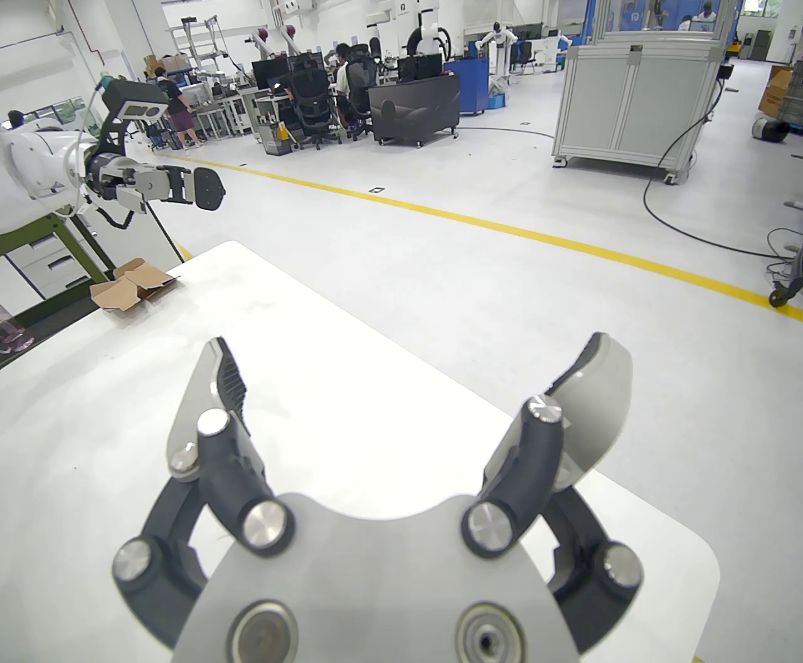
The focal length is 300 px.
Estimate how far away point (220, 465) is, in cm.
6.7
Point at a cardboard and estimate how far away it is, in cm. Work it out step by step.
Position in the image: (138, 279)
Opposite edges: (98, 305), (155, 267)
Apparent size = √((155 − 98)² + (305 − 267)²) = 69 px
Real size ≈ 13.5 cm
Depth = focal length × real size / apparent size = 300 × 13.5 / 69 = 58.7 cm
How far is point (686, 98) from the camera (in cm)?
156.4
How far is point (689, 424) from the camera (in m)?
0.858
